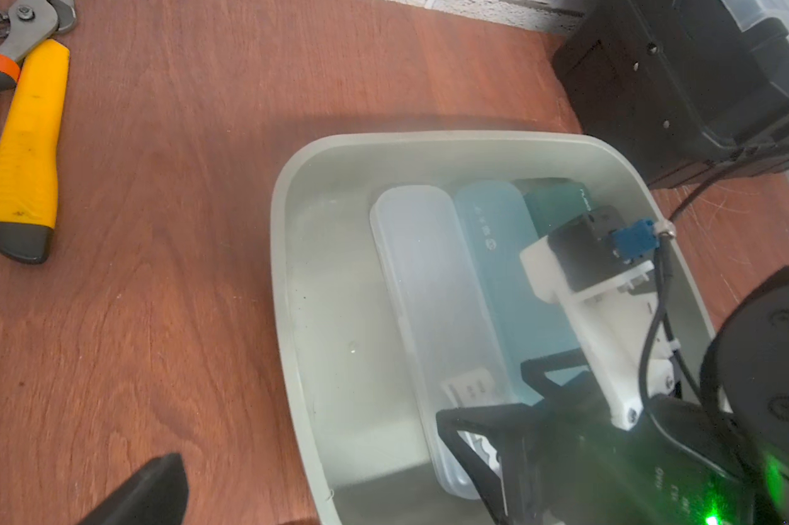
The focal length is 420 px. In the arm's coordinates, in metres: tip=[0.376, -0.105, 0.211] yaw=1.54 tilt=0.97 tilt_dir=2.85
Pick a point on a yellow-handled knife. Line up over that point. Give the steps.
Yellow-handled knife: pixel (22, 186)
Going straight down, the gripper lands at: (275, 453)
Offset right in the image: about -0.166 m
Offset up in the image: about 0.136 m
Image right, in the arm's axes = (cos(yaw), sin(yaw)) = (cos(1.54), sin(1.54)) = (0.031, 1.000)
Image up, in the arm's axes = (-sin(yaw), cos(yaw)) = (-1.000, 0.031)
Move = offset right * image right + offset up * image up = -0.166 * (0.031, 1.000) + 0.136 * (-1.000, 0.031) = (-0.141, -0.162) m
Target = tip + move = (0.376, -0.105) + (-0.141, -0.162) = (0.235, -0.267) m
Distance to move = sqrt((-0.141)^2 + (-0.162)^2) = 0.215 m
Lined up already (within 0.02 m)? 0.215 >= 0.02, so no
